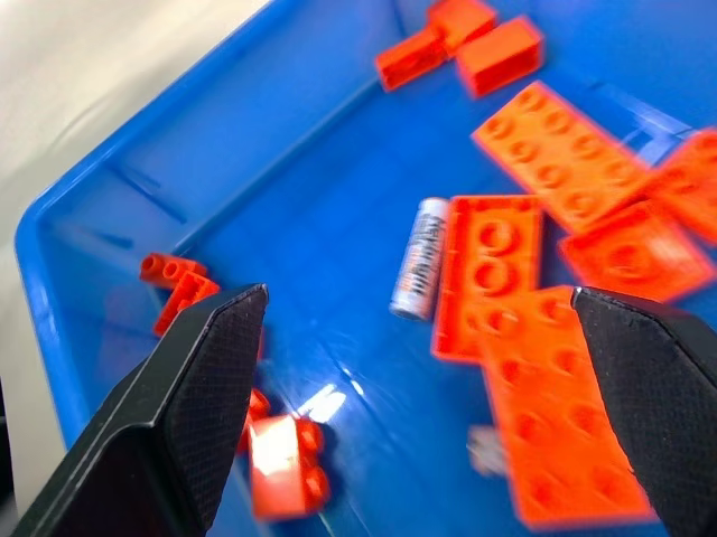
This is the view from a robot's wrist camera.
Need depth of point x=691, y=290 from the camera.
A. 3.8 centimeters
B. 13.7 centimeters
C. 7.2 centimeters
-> B
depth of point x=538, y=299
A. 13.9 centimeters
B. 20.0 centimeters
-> A
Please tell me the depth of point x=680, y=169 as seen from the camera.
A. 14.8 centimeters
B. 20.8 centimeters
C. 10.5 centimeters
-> A
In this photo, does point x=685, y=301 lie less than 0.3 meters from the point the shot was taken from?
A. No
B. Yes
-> B
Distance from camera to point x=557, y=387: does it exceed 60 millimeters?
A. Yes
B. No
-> A
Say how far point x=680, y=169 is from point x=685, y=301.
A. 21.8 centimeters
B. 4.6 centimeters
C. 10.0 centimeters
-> B
